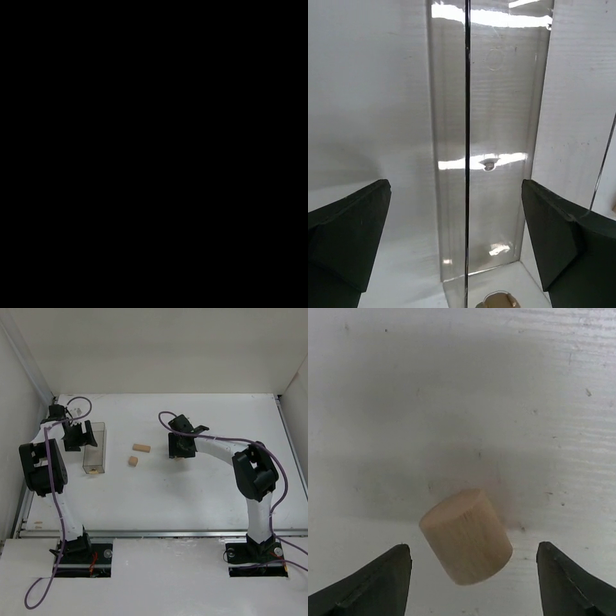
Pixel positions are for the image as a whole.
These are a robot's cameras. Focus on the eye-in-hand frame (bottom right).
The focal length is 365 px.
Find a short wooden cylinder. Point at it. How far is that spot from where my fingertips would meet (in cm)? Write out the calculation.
Where the fingertips would meet: at (473, 550), depth ≈ 14.9 cm
Short wooden cylinder: at (466, 535), depth ≈ 14.4 cm
Forward = object depth - fingertip depth = 14.4 - 14.9 = -0.5 cm
Right of the fingertips ≈ -0.3 cm
Down from the fingertips ≈ -0.7 cm
Distance = sqrt(forward^2 + right^2 + down^2) = sqrt((-0.5)^2 + (-0.3)^2 + (-0.7)^2) = 0.9 cm
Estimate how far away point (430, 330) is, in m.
0.136
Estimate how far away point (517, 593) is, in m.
0.177
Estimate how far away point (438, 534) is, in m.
0.146
